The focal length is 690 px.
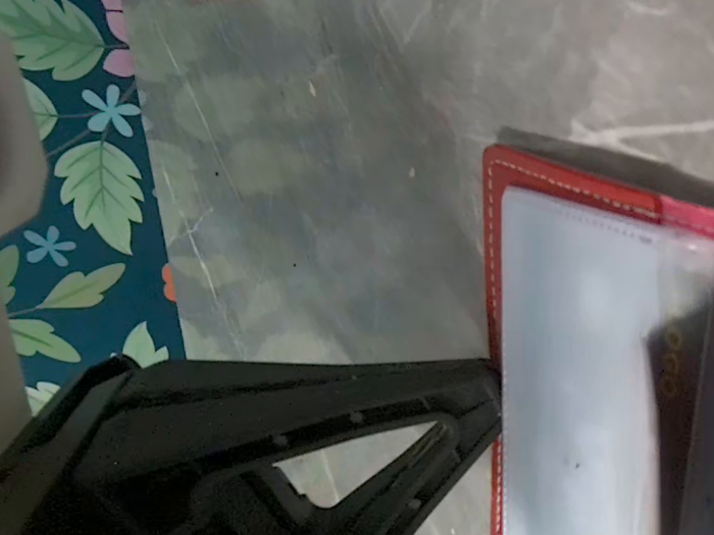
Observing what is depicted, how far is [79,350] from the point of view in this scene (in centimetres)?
65.7

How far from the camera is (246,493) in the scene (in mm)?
172

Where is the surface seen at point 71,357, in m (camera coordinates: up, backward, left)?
(-0.070, -0.655, 0.200)

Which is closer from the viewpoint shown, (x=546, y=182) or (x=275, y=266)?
(x=546, y=182)

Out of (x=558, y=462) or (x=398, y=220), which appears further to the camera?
(x=398, y=220)

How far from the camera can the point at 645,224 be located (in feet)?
0.361

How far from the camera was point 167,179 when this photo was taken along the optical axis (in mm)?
519

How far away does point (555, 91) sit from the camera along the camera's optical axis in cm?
13.6

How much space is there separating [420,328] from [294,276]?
0.372ft

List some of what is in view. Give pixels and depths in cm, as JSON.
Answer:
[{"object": "red VIP card", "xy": [672, 383], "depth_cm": 10.4}]

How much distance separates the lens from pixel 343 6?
22.5cm

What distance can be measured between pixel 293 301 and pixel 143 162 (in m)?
0.337

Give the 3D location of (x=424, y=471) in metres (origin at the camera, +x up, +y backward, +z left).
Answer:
(-0.044, -0.164, -0.015)

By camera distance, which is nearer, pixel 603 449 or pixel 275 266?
pixel 603 449

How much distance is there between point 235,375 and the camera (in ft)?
0.563

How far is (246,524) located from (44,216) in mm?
500

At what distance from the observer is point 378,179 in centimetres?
22.3
